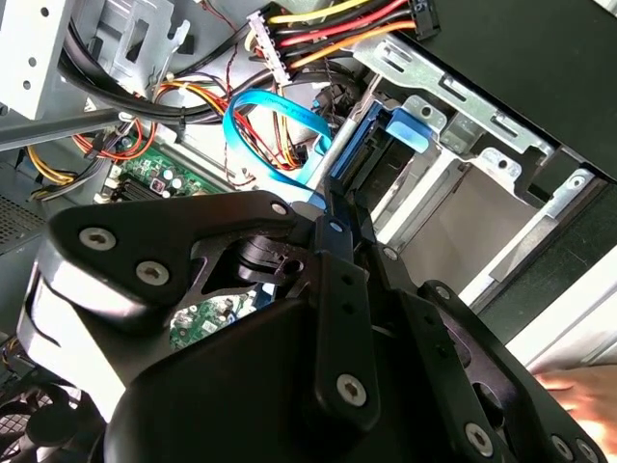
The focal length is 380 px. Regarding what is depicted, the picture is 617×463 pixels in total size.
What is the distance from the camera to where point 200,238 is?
0.09 metres

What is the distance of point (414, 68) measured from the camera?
5.03 inches

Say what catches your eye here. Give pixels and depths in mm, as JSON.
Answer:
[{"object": "blue caddy", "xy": [400, 130], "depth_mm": 142}]

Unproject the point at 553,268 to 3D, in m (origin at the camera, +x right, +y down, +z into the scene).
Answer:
(0.093, 0.015, 0.142)

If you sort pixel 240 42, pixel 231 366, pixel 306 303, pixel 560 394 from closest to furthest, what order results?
pixel 231 366 < pixel 306 303 < pixel 240 42 < pixel 560 394

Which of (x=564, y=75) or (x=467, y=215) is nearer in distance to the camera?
(x=564, y=75)

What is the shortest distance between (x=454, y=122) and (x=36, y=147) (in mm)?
351

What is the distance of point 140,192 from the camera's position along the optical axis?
0.32 metres

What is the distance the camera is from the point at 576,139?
0.409ft

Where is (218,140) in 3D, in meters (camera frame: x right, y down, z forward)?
(-0.073, -0.073, 0.313)

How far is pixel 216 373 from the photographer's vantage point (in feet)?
0.21

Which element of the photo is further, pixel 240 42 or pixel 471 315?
pixel 240 42

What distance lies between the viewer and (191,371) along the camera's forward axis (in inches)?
2.50

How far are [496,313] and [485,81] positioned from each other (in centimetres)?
8.9

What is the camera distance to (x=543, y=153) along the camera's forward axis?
0.441ft

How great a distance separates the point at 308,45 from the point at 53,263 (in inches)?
3.89

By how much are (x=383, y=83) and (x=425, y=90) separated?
22 mm

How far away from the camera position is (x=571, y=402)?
32.6 cm
